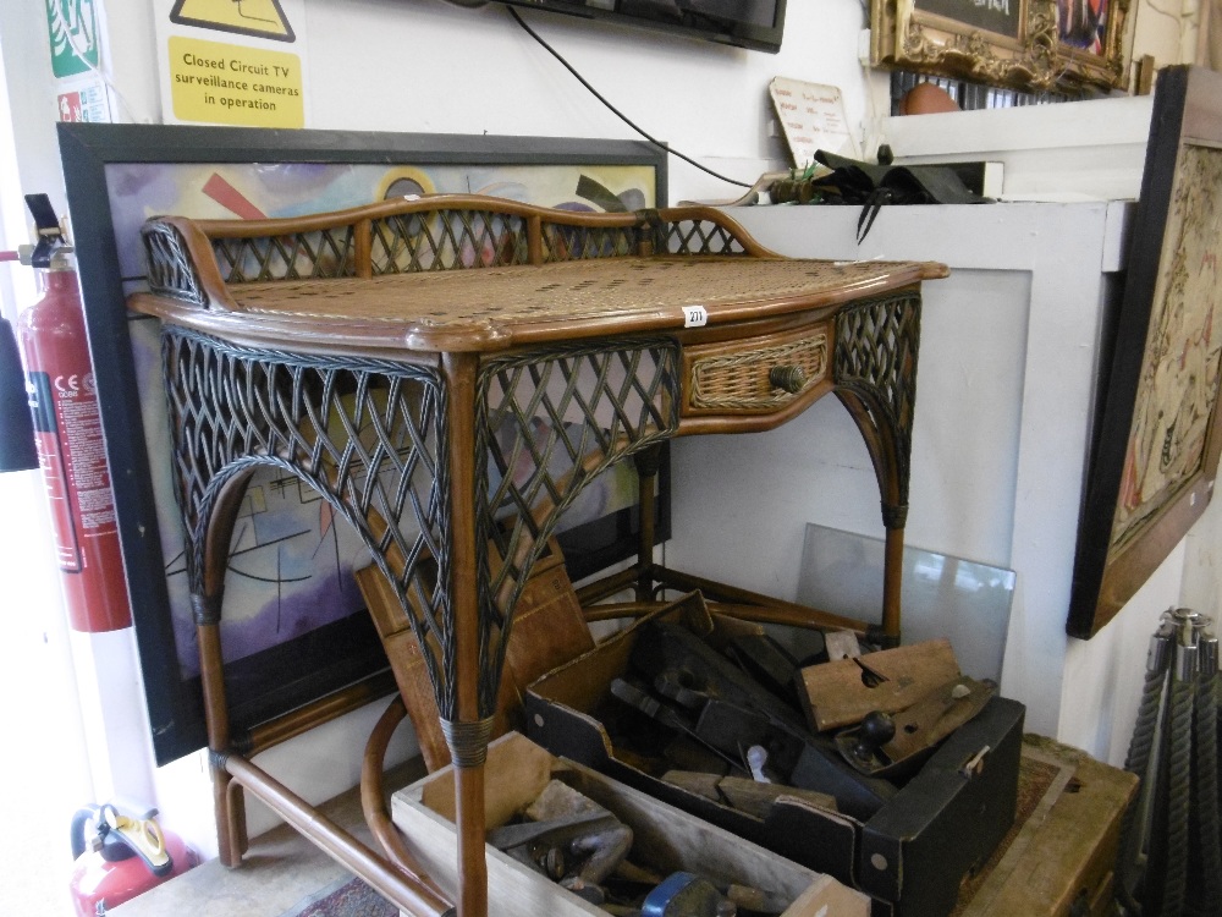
1. real length of the wicker desk top at (521, 300) in cm?
87
2. Along whichever side is longest, how long is the red fire extinguisher at (72, 437) in cm?
52
3. depth check: the wicker desk top at (521, 300) vs the colorful abstract artwork at (278, 505), which is farther
colorful abstract artwork
4. Please work out how wide the colorful abstract artwork at (278, 505) is. Give it in cm.
72
5. camera to the black picture frame at (127, 437) distance pls
Give it in cm.
168
6. Give the 3D distance separating the black picture frame at (127, 437) and the wicker desk top at (521, 300). Give it in cm.
51
7. Tell me how far into the scene the red fire extinguisher at (72, 437) sits, measured from the camera. Give it in cm.
168
8. Between the red fire extinguisher at (72, 437) and the colorful abstract artwork at (278, 505), what's the distance in cm?
27
